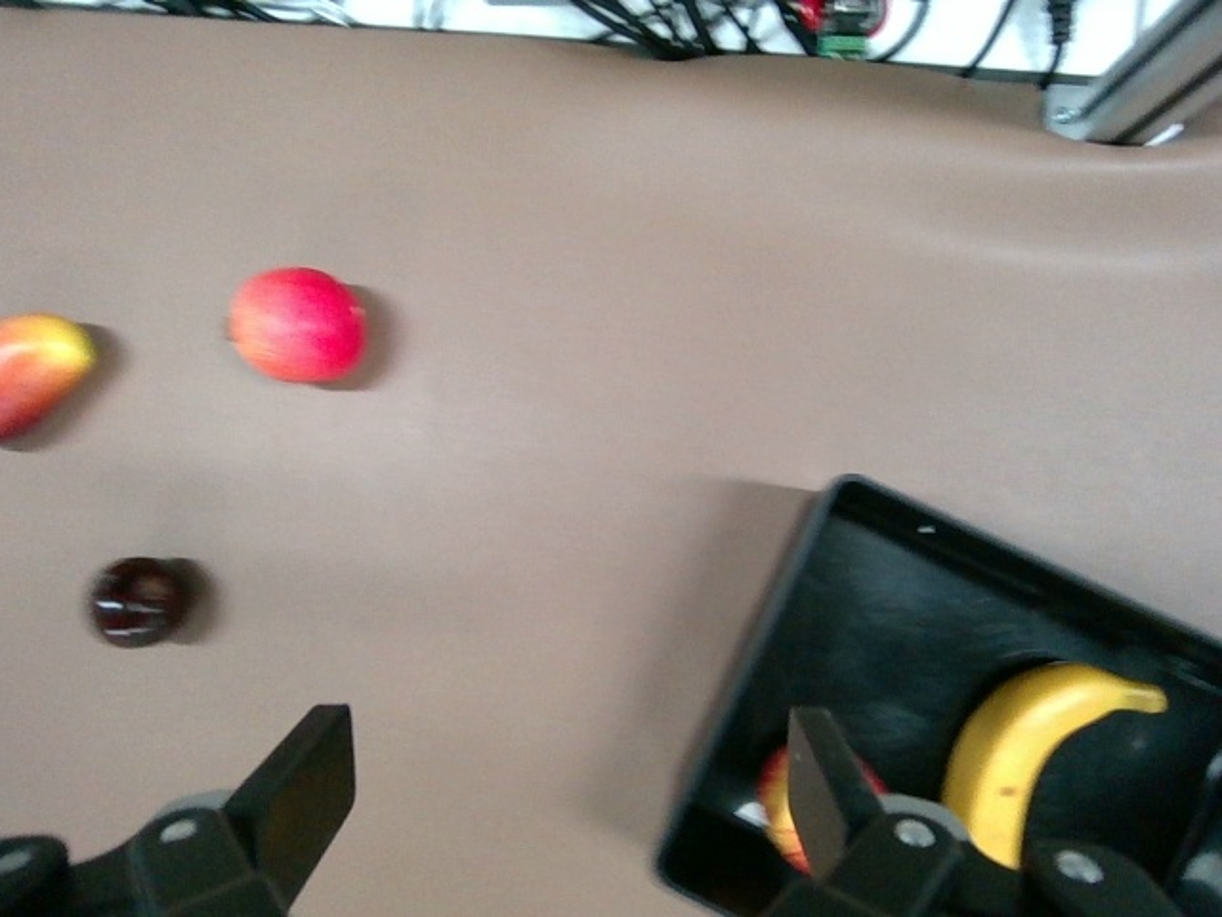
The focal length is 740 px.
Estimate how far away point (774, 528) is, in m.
0.487
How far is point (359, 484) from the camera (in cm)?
51.3
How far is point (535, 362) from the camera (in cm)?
50.4
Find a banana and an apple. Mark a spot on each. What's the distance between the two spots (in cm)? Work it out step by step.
Banana: at (1012, 734), depth ≈ 43.0 cm
Apple: at (294, 319), depth ≈ 44.7 cm
Gap in the image plane ≈ 49.3 cm
Depth gap = 44.7 − 43.0 = 1.7 cm
Total distance = √(gap in the image plane² + depth gap²) = √(49.3² + 1.7²) = 49.3 cm
